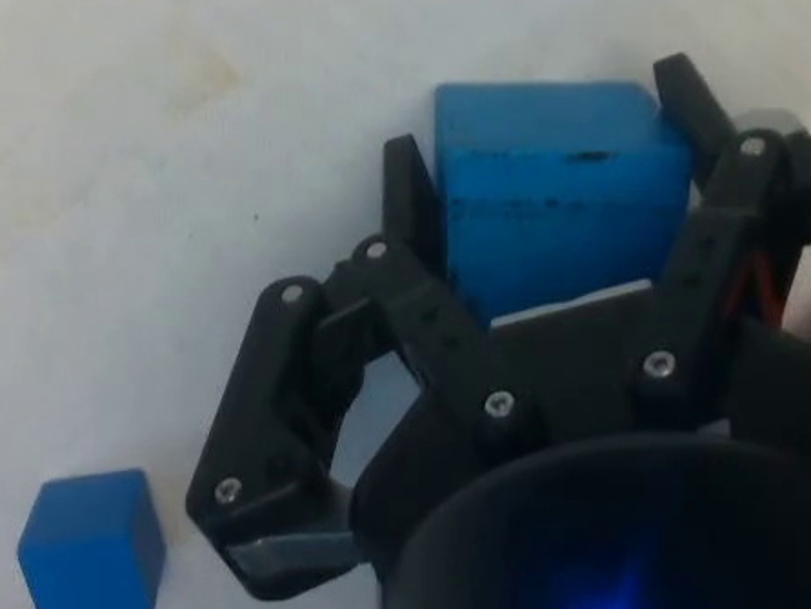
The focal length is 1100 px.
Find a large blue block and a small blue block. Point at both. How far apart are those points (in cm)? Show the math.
Large blue block: pixel (564, 177), depth ~ 21.5 cm
Small blue block: pixel (91, 548), depth ~ 27.9 cm
Difference across the image ~ 13.9 cm
Depth difference = 27.9 - 21.5 = 6.4 cm
Distance = sqrt(difference across the image**2 + depth difference**2) = sqrt(13.9**2 + 6.4**2) = 15.3 cm
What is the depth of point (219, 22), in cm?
25.6
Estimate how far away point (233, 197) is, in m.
0.274
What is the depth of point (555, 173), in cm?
21.5
